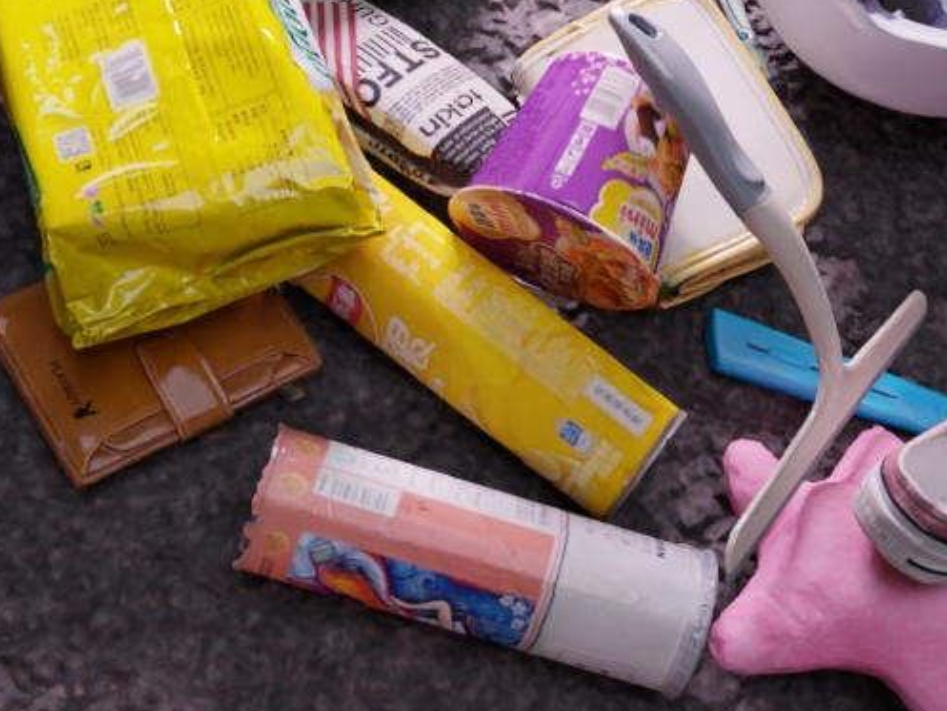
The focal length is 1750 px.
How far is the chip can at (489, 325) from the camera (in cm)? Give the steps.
Edge pixels: (360, 247), (647, 471)
Physical size across the line of sight: about 18.1 cm
Apparent size = sqrt((647 - 360)^2 + (471 - 247)^2) = 364 px
Distance from the camera = focal length * physical size / apparent size = 1750 * 18.1 / 364 = 87.0 cm
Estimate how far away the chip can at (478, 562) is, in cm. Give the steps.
Edge pixels: (254, 495), (708, 629)
Physical size across the line of sight: about 22.0 cm
Apparent size = sqrt((708 - 254)^2 + (629 - 495)^2) = 473 px
Distance from the camera = focal length * physical size / apparent size = 1750 * 22.0 / 473 = 81.4 cm
